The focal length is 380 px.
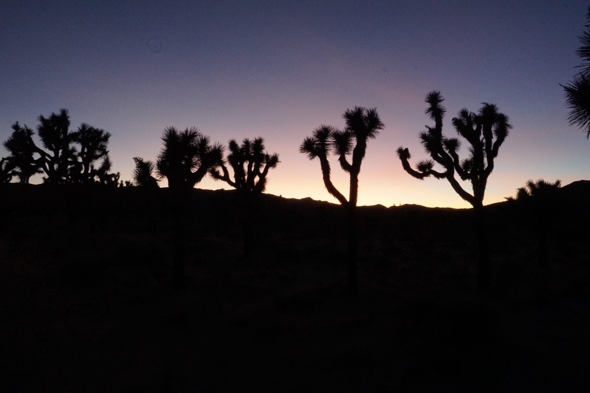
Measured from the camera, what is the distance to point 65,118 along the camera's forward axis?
23500 millimetres

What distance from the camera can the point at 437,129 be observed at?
43.3 feet

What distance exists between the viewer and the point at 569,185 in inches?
2852

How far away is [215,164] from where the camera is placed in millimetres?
13320

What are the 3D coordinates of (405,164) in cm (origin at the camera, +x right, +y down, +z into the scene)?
(407, -118, 1382)

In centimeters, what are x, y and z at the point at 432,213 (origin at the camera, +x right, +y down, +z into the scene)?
(2204, 271, 6019)

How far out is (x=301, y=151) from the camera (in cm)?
1305

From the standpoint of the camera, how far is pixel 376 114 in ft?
40.8

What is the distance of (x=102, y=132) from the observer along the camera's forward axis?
25.1m

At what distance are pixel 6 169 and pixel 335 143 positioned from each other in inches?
730

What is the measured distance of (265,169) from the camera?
20516 millimetres

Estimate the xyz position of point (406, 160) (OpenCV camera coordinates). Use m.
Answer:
(4.10, -1.32, 13.84)

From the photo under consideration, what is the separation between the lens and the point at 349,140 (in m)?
12.4

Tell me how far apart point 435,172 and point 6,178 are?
72.3ft

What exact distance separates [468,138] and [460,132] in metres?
0.33
